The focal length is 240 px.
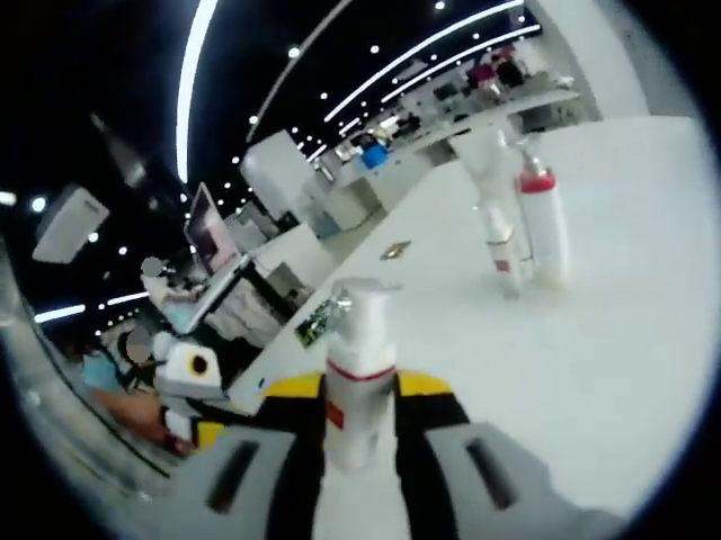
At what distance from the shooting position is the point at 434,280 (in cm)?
36.2

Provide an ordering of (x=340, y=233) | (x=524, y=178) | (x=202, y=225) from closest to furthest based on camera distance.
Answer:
(x=524, y=178)
(x=202, y=225)
(x=340, y=233)

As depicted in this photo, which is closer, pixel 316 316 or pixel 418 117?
pixel 316 316

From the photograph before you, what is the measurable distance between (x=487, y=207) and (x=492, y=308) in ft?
0.40

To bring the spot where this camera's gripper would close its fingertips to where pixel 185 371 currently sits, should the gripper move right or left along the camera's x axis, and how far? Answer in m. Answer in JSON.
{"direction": "left", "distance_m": 0.197}

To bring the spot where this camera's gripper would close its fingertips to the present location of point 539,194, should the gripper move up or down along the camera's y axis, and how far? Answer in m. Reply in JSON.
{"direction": "up", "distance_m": 0.122}

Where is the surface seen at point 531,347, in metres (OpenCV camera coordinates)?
(0.165, 0.076, 0.175)

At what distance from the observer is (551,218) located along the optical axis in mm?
165

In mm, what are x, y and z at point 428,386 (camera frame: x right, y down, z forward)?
(30, 52, 91)

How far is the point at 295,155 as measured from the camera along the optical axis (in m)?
4.38

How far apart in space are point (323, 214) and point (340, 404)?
4413mm

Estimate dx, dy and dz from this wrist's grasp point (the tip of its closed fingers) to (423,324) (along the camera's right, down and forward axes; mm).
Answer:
(72, 19, 172)

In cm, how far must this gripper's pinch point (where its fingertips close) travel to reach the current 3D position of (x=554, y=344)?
17.5

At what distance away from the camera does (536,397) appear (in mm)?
134

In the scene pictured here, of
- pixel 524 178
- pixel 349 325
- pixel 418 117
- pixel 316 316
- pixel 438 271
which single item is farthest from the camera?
pixel 418 117

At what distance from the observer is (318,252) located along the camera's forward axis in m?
2.14

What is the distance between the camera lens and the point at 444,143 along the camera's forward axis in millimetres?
2748

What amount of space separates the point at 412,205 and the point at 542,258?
0.57m

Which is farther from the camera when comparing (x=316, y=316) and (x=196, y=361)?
(x=316, y=316)

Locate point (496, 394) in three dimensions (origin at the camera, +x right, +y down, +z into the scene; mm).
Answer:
(122, 113, 164)

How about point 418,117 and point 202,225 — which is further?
point 418,117

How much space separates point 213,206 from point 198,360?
45.6 centimetres

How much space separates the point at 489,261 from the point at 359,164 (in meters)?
3.13

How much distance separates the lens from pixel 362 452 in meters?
0.10

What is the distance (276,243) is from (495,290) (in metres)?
2.05

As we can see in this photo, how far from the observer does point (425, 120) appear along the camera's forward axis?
4.60 meters

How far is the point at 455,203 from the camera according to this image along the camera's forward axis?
55.2 cm
